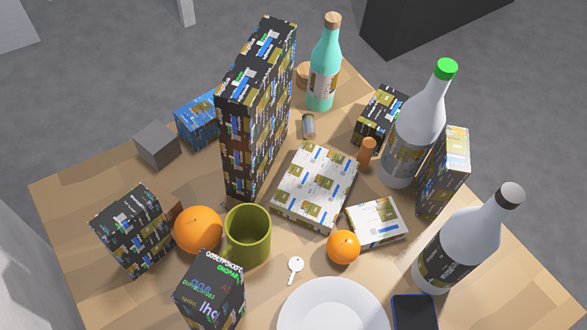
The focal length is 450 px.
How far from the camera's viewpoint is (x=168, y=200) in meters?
0.773

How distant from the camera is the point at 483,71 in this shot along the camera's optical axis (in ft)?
6.963

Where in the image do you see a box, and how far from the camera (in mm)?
[211, 293], 555 mm

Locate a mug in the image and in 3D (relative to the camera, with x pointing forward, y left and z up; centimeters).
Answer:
(247, 231), at (81.1, 8.4, -12.0)

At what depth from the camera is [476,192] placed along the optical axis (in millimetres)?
1761

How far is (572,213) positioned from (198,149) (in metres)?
1.542

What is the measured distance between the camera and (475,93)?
2040 millimetres

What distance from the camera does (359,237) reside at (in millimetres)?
793

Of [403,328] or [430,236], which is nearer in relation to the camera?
[403,328]

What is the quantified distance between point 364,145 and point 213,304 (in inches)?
16.65

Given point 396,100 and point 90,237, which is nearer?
point 90,237

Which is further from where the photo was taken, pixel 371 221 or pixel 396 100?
pixel 396 100

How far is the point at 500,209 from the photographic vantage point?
55.3cm

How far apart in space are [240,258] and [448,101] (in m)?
1.548

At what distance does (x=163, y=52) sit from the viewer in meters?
2.052

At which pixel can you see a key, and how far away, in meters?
[295, 266], 0.782 meters

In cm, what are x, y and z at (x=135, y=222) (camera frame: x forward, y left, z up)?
(64.0, 22.5, -8.3)

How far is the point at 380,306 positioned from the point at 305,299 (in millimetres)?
125

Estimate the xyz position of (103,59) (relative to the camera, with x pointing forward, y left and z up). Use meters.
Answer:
(2.008, 0.850, 0.474)

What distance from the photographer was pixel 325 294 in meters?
0.754
